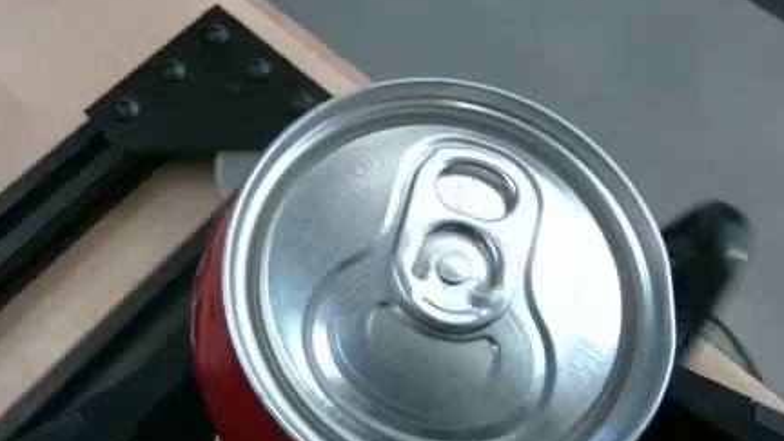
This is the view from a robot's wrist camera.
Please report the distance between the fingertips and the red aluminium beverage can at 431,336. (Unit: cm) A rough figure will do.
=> approx. 4 cm
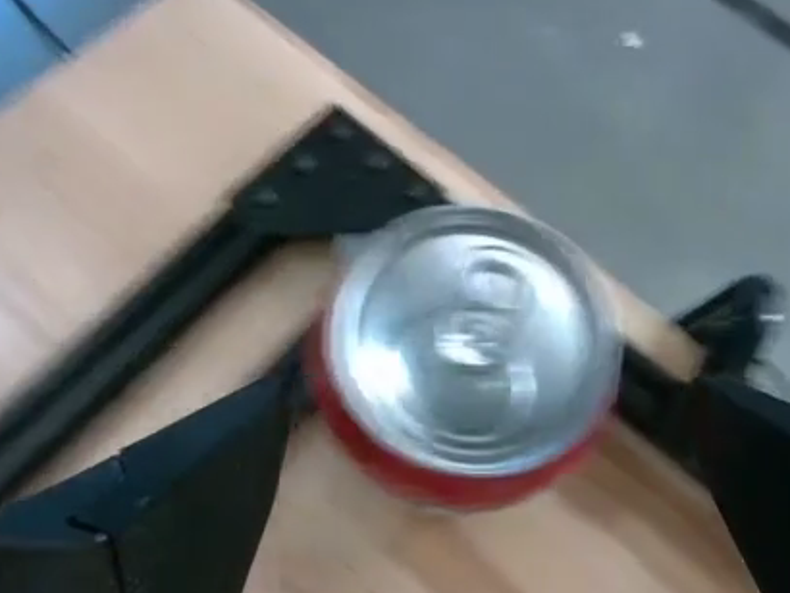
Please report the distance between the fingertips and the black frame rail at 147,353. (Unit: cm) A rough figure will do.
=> approx. 15 cm
